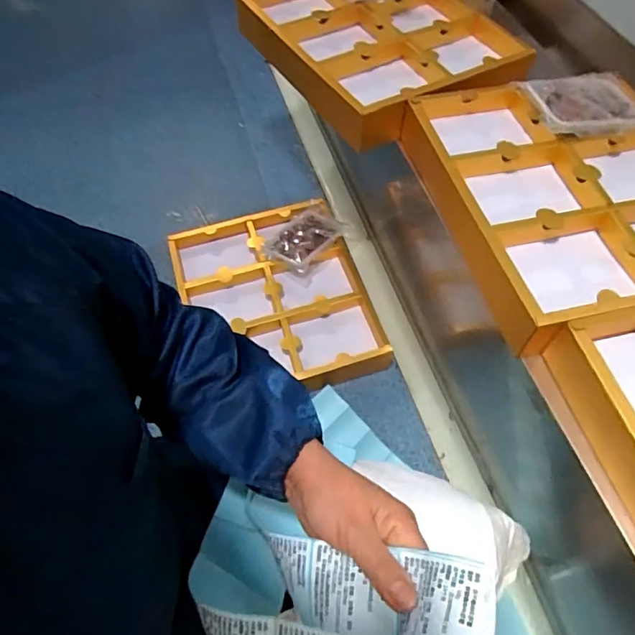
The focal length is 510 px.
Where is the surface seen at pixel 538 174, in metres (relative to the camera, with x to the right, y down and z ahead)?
(0.342, -0.221, 0.786)

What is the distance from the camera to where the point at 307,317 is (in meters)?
1.067

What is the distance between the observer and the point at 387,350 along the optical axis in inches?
39.82

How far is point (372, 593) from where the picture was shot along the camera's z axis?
325mm

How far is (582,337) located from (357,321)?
54.3cm

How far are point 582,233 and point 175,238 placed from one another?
83.5 cm

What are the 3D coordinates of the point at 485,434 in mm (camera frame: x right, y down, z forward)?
(315, 219, 954)

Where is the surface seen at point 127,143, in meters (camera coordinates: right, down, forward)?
(-0.567, -0.519, 1.514)

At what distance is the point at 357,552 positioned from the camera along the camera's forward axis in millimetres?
323

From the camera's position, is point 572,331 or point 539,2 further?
point 539,2

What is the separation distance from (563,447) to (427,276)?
1.495 ft

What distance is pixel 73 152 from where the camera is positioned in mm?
1507

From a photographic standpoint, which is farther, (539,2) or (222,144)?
(222,144)

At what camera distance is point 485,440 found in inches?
37.45

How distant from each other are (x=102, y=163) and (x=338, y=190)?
696 mm

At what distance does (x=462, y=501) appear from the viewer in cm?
48.3

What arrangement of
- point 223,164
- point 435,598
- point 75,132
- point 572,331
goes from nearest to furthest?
point 435,598
point 572,331
point 223,164
point 75,132

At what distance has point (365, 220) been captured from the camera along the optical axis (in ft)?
4.069

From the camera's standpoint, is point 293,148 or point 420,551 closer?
point 420,551

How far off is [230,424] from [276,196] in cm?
101.2

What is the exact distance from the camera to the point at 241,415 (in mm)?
377

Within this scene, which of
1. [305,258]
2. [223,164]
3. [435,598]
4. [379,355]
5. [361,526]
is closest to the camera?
[435,598]

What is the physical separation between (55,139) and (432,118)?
3.915 ft
